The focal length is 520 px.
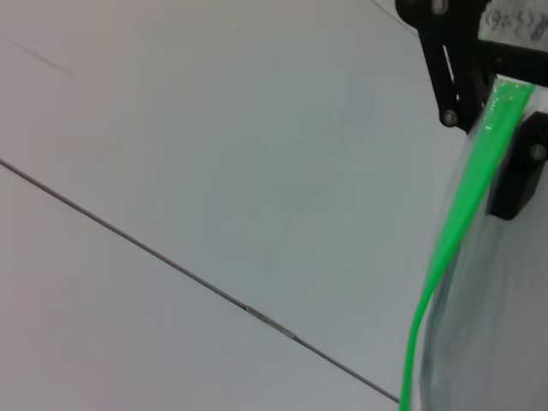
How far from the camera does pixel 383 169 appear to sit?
46.9 cm

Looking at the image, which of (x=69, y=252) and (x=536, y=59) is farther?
(x=69, y=252)

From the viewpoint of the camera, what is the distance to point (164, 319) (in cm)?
38.9

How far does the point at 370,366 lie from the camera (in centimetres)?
43.0

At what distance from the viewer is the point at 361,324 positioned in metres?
0.43

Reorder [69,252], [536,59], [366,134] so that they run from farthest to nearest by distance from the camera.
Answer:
1. [366,134]
2. [69,252]
3. [536,59]

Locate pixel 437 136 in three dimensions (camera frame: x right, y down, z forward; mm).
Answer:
(158, -67, 492)

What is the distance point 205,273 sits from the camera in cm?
40.4

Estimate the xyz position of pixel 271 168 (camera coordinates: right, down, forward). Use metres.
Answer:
(0.003, -0.033, 0.437)

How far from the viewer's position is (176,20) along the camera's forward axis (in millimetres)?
436

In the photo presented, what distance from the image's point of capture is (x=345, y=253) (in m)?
0.44

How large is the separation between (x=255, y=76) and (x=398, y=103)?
5.43 inches

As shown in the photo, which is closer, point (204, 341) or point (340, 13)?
point (204, 341)

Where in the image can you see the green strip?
[463, 214]

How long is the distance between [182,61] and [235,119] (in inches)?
2.50

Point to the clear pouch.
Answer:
(497, 326)

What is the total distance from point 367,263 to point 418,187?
0.291 feet

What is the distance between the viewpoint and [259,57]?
45.4 centimetres

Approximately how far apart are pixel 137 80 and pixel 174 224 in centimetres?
11.9
